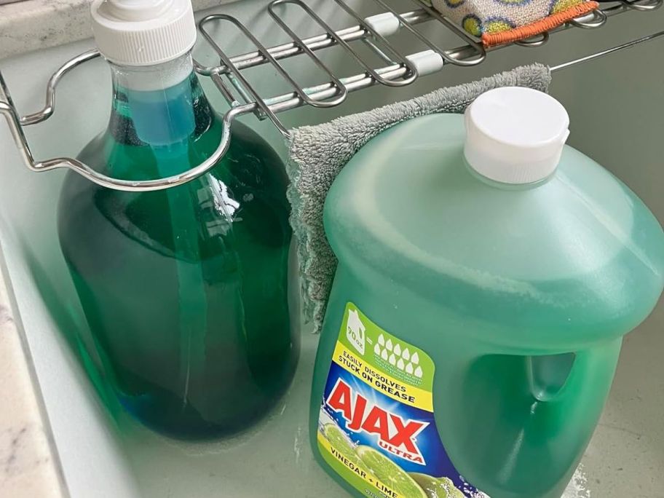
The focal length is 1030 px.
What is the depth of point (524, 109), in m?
0.525
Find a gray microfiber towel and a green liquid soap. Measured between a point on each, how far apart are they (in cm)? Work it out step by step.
Gray microfiber towel: at (339, 149), depth ~ 57.5 cm
Green liquid soap: at (183, 265), depth ~ 61.5 cm
Gap across the image ~ 11.3 cm
Depth gap = 61.5 - 57.5 = 4.0 cm
Total distance = sqrt(gap across the image**2 + depth gap**2) = sqrt(11.3**2 + 4.0**2) = 12.0 cm
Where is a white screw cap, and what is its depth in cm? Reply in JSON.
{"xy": [515, 135], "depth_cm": 51.1}
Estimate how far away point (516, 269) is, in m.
0.513
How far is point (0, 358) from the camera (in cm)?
45.5
